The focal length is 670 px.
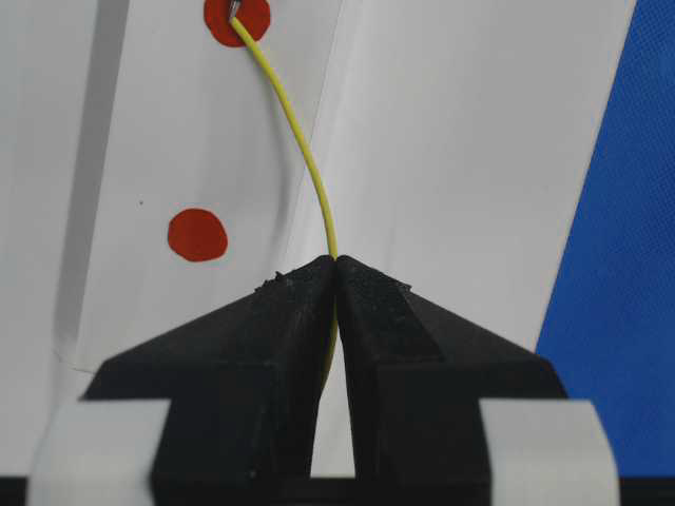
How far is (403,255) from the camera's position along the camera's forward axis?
21.1cm

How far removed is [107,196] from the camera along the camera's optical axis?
18.4 cm

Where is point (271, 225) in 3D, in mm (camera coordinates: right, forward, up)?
(-15, 188, 7)

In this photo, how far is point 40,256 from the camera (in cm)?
20.3

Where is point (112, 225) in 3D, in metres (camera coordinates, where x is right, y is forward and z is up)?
(-0.059, 0.185, 0.006)

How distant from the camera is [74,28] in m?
0.189

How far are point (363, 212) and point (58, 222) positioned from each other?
92 mm

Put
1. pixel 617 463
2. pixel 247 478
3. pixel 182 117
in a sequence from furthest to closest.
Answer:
1. pixel 617 463
2. pixel 182 117
3. pixel 247 478

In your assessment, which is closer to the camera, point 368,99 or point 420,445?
point 420,445

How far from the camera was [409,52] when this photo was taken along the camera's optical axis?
0.198 m

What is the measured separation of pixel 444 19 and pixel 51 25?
112mm

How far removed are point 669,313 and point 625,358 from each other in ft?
0.069

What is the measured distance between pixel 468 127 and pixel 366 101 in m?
0.032

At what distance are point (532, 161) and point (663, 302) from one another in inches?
2.72

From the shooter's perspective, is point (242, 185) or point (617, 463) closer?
point (242, 185)

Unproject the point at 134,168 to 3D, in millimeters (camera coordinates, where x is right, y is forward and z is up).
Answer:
(-52, 183, 22)

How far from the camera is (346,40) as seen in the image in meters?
0.191

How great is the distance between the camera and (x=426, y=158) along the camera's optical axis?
20.5 centimetres

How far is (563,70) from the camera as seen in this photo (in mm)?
202

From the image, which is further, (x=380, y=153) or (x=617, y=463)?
(x=617, y=463)

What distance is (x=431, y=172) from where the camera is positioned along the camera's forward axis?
20.6cm

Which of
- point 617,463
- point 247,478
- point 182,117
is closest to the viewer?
point 247,478

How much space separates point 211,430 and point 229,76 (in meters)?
0.132
